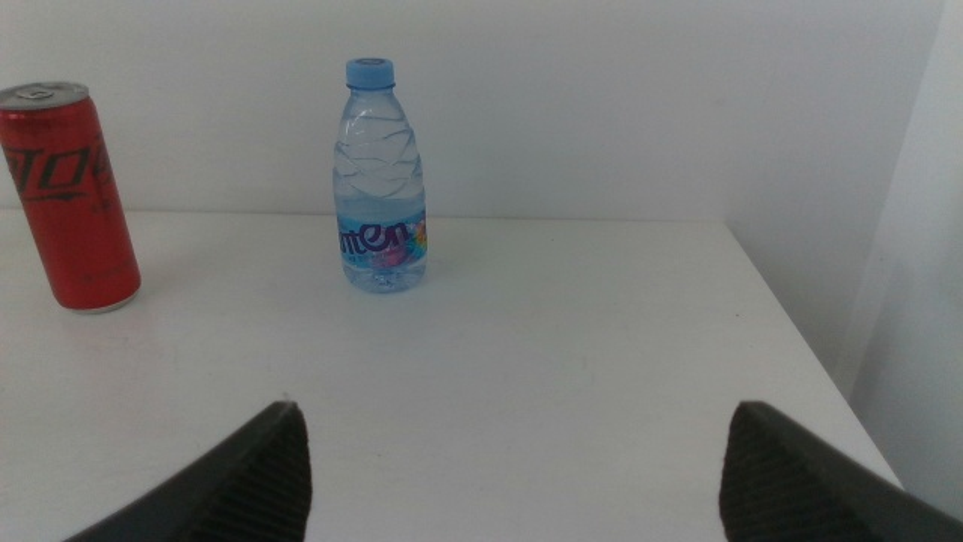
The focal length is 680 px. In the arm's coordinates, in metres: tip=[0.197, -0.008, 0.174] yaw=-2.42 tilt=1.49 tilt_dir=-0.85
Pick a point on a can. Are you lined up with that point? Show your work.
Can: pixel (69, 194)
Where the gripper would land if it went straight down: below the picture
Offset right in the picture ≈ -0.273 m
Offset up in the picture ≈ 0.327 m
Picture right, in the arm's axes = (cos(yaw), sin(yaw)) = (cos(-2.42), sin(-2.42)) = (-0.751, -0.661)
Picture up, in the arm's axes = (-sin(yaw), cos(yaw)) = (0.661, -0.751)
Move = offset right × picture right + offset up × picture up = -0.273 × (-0.751, -0.661) + 0.327 × (0.661, -0.751) = (0.421, -0.065) m
New position = tip + move = (0.197, -0.008) + (0.421, -0.065) = (0.618, -0.073) m
Distance to move = √(0.421² + (-0.065)²) = 0.426 m
Lined up (within 0.02 m)? 0.426 ≥ 0.02, so no
